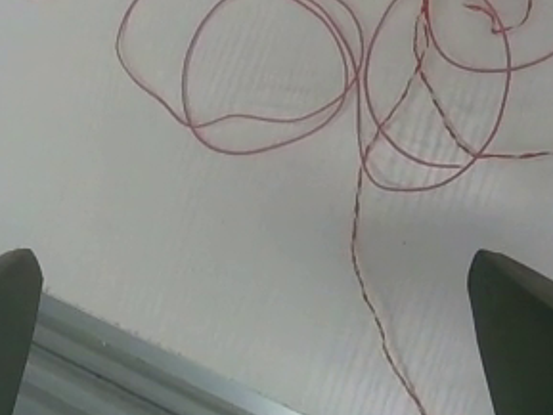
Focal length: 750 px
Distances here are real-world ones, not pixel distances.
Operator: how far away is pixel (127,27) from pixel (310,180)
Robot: Approx. 122 mm
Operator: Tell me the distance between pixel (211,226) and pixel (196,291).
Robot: Approx. 33 mm
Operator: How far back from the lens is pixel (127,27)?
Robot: Approx. 371 mm
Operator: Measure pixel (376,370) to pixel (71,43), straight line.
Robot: Approx. 223 mm
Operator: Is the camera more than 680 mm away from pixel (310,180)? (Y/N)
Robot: N
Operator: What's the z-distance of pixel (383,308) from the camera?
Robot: Approx. 339 mm
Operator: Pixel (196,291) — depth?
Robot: Approx. 367 mm
